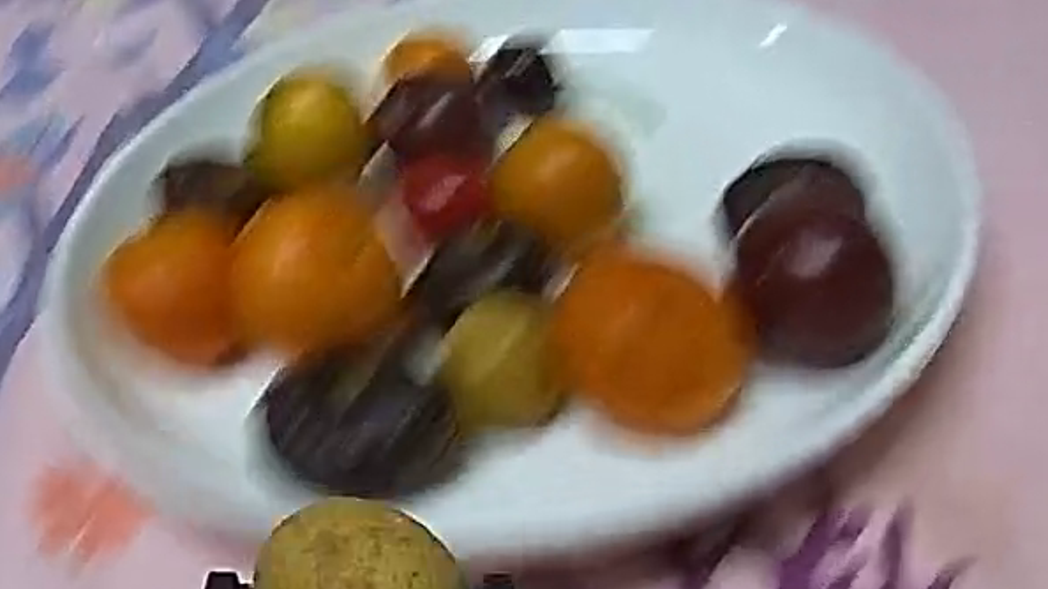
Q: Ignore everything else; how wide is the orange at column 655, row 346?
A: 4.5 cm
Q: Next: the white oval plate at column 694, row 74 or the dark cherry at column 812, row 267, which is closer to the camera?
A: the dark cherry
